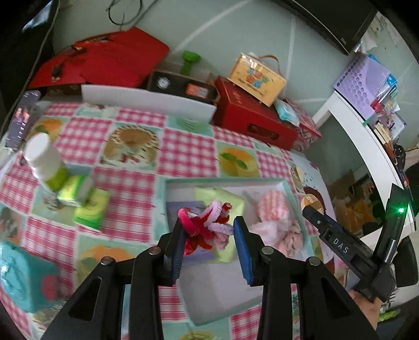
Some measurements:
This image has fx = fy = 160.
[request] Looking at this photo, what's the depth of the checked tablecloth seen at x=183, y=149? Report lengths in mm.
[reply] 332 millimeters
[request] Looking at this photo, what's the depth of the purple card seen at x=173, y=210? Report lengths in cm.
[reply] 23.5 centimeters
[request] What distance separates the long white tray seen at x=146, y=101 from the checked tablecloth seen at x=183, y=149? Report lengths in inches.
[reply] 7.3 inches
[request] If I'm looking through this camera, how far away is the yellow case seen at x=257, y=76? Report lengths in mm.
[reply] 477 millimeters
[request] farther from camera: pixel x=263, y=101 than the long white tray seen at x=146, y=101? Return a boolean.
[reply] true
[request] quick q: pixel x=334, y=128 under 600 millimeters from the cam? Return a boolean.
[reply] false
